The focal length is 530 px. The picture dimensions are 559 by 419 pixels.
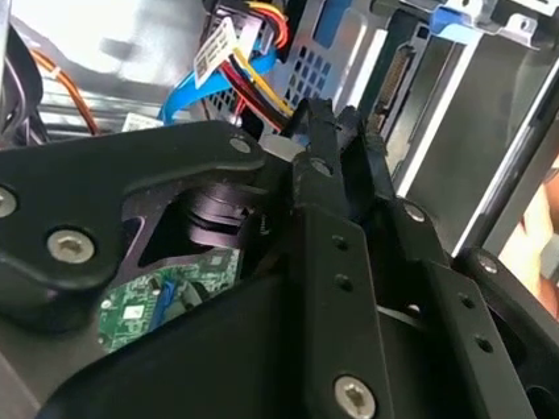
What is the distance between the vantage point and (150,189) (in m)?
0.09

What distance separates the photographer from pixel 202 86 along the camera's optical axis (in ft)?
0.60

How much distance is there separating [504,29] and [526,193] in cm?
7.8

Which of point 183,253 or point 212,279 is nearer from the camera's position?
point 183,253

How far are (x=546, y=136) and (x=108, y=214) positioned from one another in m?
0.20

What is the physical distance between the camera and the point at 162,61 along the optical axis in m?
0.30

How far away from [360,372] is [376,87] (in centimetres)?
14.4

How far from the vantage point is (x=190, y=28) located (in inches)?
11.71

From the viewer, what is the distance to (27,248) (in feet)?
0.22

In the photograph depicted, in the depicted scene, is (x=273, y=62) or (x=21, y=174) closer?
(x=21, y=174)

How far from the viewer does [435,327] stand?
3.50 inches

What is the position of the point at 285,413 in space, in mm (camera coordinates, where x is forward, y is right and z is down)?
(66, 1, 25)

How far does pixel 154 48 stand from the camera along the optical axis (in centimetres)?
29.5

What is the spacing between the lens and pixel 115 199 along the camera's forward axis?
0.08 meters

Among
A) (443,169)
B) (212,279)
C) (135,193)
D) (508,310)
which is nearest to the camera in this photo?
(135,193)

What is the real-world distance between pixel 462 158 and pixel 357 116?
0.368ft

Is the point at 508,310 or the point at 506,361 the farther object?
the point at 508,310

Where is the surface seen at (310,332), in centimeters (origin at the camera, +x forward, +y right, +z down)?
(7.0, 0.4, 1.6)

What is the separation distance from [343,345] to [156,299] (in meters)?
0.33

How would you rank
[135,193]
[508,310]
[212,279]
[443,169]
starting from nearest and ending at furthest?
1. [135,193]
2. [508,310]
3. [443,169]
4. [212,279]

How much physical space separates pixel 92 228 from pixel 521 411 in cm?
6.5

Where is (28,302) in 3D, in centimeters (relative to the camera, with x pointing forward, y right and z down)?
(6.7, -3.1, 1.1)

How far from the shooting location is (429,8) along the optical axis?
0.17 m
